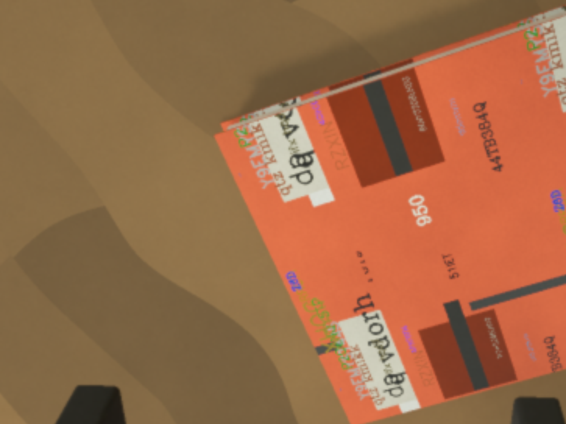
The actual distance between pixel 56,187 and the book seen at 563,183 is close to 16 centimeters.
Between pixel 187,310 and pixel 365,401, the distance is 7 centimeters.
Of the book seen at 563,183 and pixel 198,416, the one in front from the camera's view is the book seen at 563,183.
